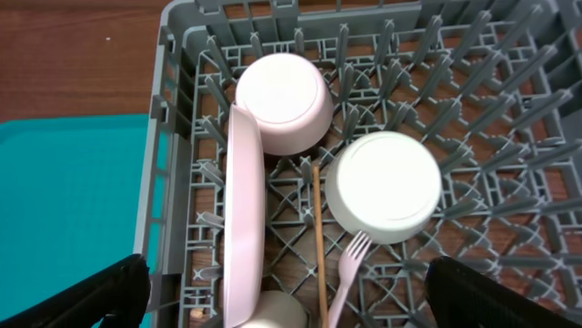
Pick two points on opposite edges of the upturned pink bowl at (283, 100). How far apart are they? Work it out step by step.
Real span ≈ 11.4 cm
Opposite edges: (260, 58), (312, 146)
Span in the image = √((312 − 260)² + (146 − 58)²) = 102 px
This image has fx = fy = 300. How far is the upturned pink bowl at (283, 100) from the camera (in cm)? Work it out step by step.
Depth = focal length × real span ÷ span in the image = 300 × 11.4 ÷ 102 = 33.5 cm
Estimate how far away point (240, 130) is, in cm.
19.4
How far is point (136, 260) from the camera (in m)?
0.088
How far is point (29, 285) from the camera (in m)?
0.376
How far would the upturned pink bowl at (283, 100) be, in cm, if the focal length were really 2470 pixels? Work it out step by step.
Depth = focal length × real span ÷ span in the image = 2470 × 11.4 ÷ 102 = 276.1 cm
